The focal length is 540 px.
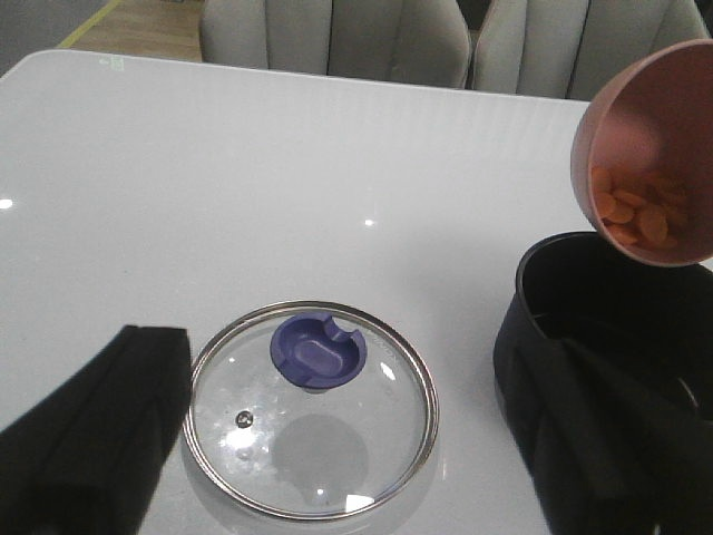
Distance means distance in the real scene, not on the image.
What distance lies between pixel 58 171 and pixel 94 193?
57 mm

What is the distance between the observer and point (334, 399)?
38.7 cm

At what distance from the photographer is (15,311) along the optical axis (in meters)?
0.415

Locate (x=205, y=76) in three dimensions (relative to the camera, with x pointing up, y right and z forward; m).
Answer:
(0.235, -0.215, 0.776)

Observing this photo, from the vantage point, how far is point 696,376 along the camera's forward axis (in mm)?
412

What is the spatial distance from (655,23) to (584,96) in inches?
7.00

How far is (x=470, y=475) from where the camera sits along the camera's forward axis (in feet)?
1.167

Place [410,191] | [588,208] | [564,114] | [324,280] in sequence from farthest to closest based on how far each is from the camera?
1. [564,114]
2. [410,191]
3. [324,280]
4. [588,208]

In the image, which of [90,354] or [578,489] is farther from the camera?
[90,354]

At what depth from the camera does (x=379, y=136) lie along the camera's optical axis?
2.302ft

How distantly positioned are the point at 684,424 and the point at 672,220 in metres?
0.330

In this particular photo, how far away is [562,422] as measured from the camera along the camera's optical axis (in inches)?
3.23

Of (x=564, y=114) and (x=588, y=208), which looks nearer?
(x=588, y=208)

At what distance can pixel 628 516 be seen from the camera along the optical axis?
70mm

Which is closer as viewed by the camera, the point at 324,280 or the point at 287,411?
the point at 287,411

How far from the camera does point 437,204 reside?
0.597 m

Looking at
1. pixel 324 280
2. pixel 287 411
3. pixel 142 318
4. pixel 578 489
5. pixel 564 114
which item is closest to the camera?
pixel 578 489

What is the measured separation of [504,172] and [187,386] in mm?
623

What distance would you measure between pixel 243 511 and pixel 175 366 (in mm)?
277

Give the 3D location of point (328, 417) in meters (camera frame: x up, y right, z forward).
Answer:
(-0.120, -0.020, 0.375)

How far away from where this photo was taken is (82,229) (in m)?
0.496

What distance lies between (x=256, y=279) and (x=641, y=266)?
1.022 feet

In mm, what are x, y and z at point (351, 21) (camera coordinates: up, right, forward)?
(428, -12, 1064)
